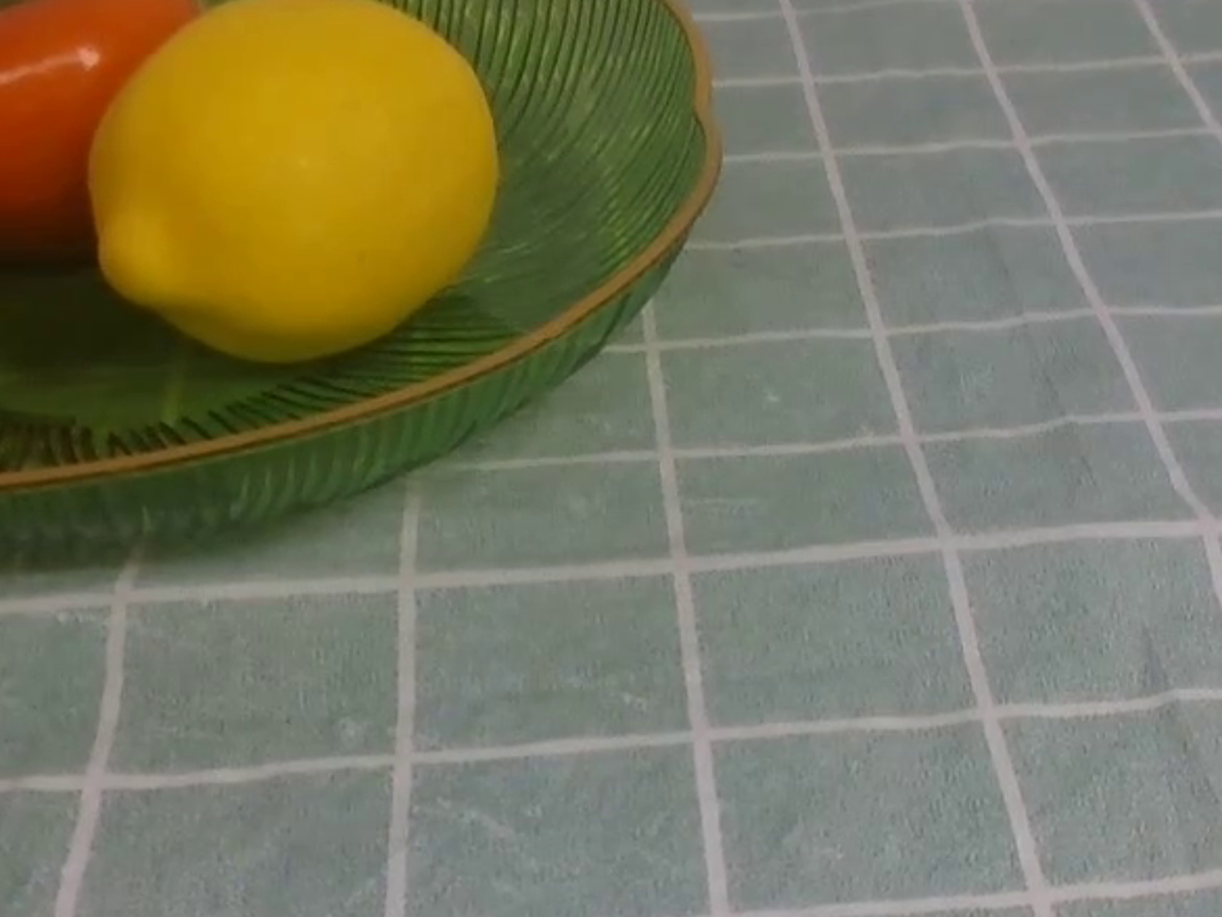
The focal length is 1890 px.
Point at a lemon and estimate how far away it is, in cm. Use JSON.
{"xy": [295, 136], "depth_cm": 35.7}
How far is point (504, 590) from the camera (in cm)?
33.8
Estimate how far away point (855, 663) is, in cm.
32.4
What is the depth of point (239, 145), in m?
0.36
